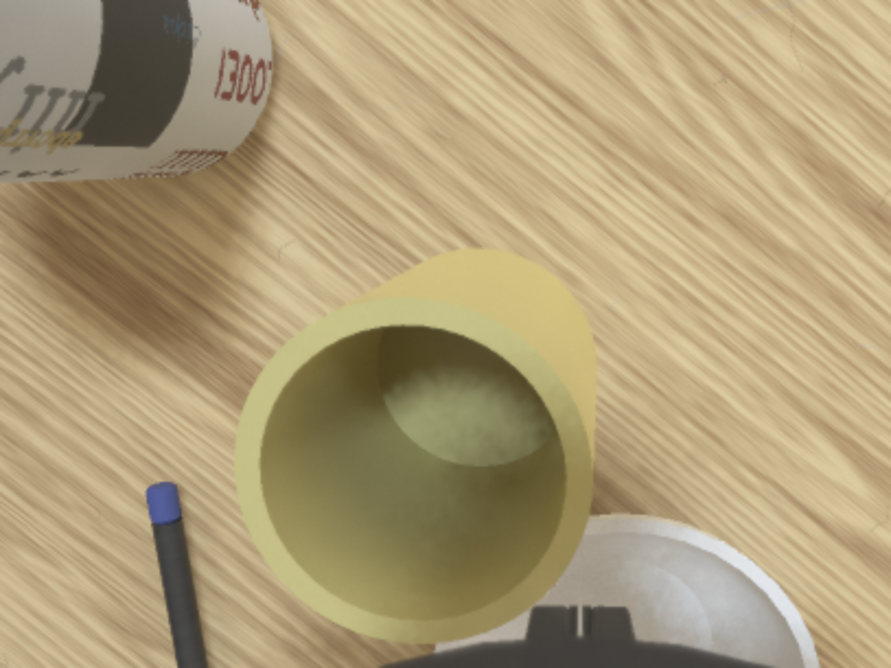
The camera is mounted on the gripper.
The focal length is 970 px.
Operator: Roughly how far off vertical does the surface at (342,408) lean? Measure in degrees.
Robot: 0°.
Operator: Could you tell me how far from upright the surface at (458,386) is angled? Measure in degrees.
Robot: 90°.
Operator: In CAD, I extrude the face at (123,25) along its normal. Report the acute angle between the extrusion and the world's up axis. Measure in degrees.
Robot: 90°.
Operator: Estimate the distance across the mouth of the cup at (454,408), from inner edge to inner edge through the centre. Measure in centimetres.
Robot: 4.7 cm.
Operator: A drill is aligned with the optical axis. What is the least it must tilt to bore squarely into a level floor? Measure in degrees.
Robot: 14°.
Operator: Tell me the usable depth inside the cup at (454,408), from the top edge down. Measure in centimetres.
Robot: 7.9 cm.
